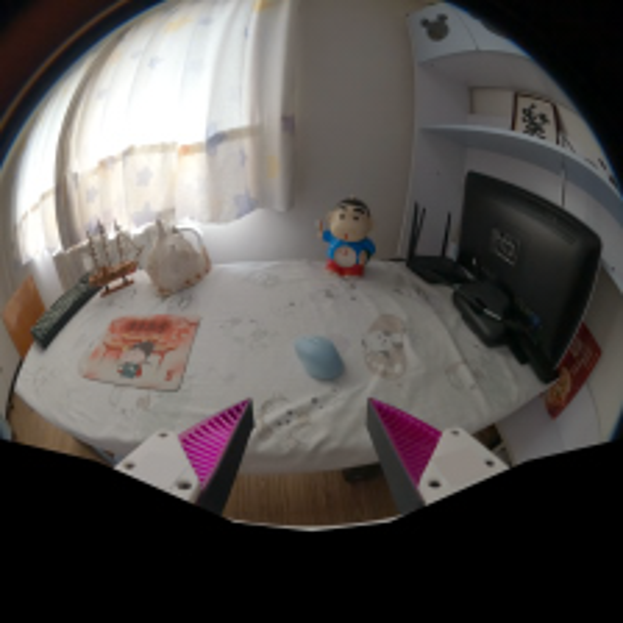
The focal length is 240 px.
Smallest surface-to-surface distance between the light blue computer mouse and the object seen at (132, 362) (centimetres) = 28.8 centimetres
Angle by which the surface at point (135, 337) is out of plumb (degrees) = 89 degrees
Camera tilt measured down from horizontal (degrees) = 37 degrees
